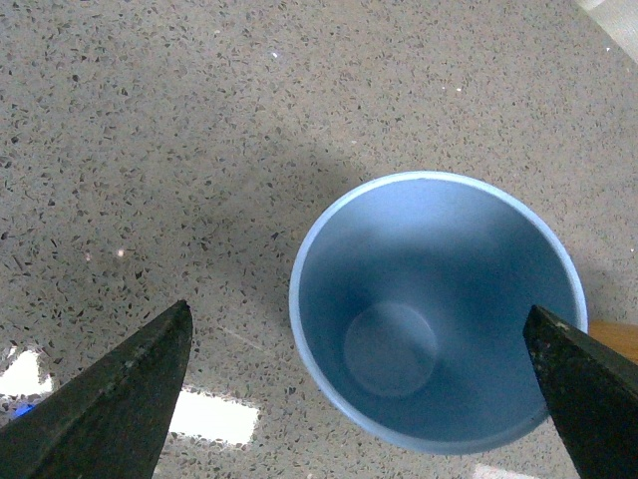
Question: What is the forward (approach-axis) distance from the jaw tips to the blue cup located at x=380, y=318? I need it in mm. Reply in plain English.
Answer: That'd be 62 millimetres.

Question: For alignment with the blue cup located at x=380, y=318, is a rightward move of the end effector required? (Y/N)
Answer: Y

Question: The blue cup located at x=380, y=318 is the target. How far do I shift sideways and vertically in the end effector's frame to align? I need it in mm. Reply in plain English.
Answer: Move the gripper 19 millimetres right and 50 millimetres down.

